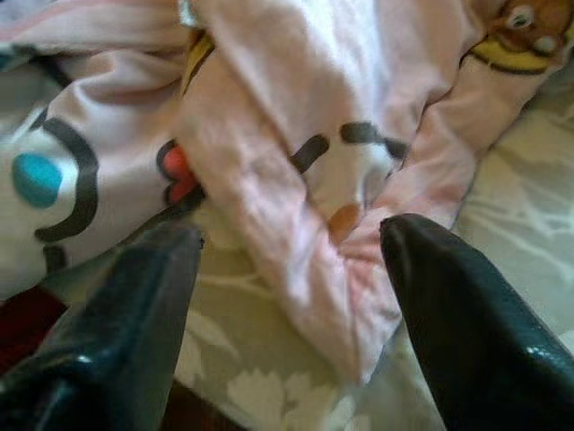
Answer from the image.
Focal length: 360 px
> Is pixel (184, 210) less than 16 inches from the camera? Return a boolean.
True
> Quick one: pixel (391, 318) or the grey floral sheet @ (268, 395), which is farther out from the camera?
The grey floral sheet @ (268, 395)
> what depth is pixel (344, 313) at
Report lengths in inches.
7 inches
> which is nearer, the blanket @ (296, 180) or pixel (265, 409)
The blanket @ (296, 180)
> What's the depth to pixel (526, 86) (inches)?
8 inches
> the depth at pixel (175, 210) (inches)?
8 inches
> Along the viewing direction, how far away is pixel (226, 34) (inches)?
7 inches
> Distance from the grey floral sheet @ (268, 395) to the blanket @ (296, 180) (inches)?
5 inches
